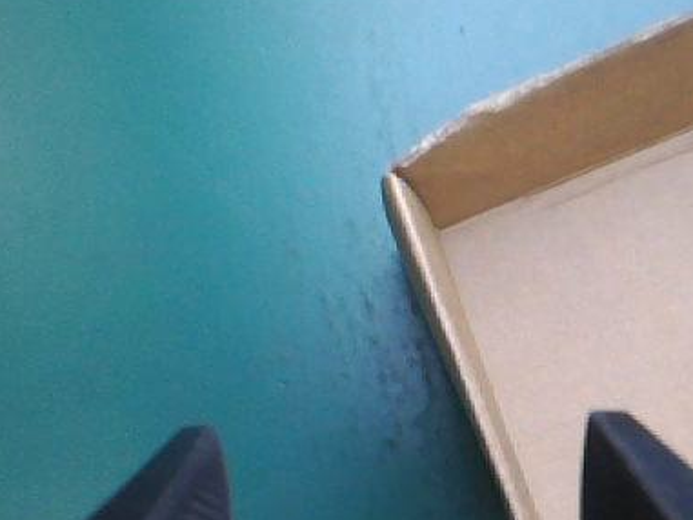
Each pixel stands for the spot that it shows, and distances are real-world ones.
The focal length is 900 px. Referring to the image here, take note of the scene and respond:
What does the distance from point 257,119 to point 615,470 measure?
27.6 cm

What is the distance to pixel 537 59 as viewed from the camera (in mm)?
352

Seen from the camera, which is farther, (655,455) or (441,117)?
(441,117)

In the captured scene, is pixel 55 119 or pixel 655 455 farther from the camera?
pixel 55 119

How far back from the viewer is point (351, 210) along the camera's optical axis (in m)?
0.348

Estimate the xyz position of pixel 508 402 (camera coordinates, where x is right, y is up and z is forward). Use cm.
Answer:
(5.9, -5.2, 32.5)

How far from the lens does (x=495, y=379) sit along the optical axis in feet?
1.074

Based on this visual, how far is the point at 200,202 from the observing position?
13.87 inches

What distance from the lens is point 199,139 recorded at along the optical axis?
1.170ft

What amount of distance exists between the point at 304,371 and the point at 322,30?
0.136 metres

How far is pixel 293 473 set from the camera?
33.2 cm

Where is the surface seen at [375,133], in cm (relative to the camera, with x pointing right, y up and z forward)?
(1.1, 5.0, 35.2)

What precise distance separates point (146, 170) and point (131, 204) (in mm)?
15

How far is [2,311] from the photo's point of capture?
1.151 feet

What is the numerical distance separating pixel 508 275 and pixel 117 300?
0.487ft

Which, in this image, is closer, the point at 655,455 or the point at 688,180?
the point at 655,455

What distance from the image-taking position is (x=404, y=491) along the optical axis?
327 mm

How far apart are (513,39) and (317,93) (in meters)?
0.081

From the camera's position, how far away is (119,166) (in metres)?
0.357

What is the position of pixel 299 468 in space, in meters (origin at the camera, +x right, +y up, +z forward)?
(-0.017, -0.076, 0.332)

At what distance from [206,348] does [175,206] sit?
0.057m
